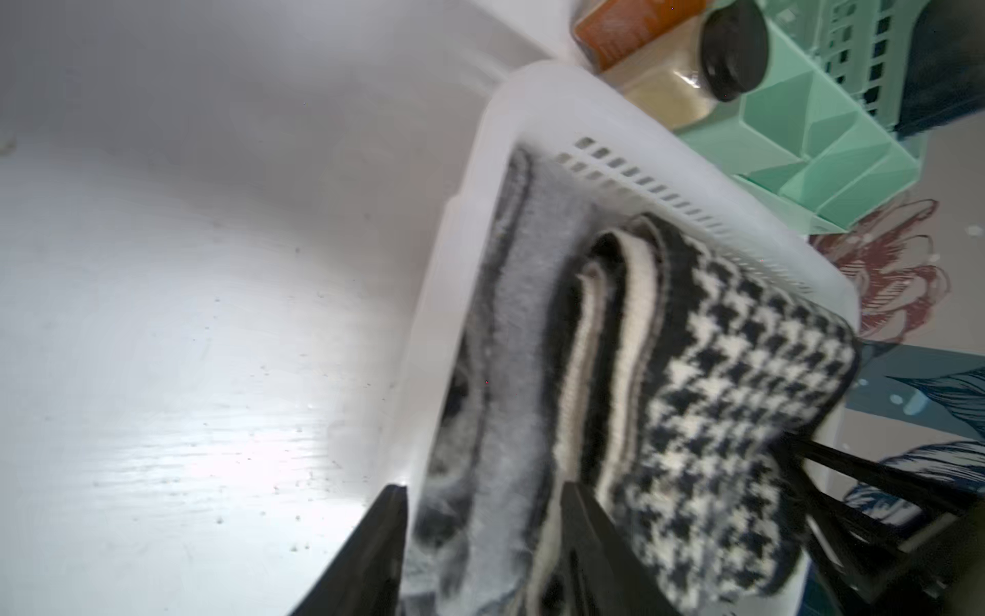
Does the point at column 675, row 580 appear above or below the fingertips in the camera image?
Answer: Below.
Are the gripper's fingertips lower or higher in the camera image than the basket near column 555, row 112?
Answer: Lower.
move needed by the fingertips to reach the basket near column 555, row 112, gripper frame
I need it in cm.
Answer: Right 2.6 cm; up 8.9 cm; forward 8.3 cm.
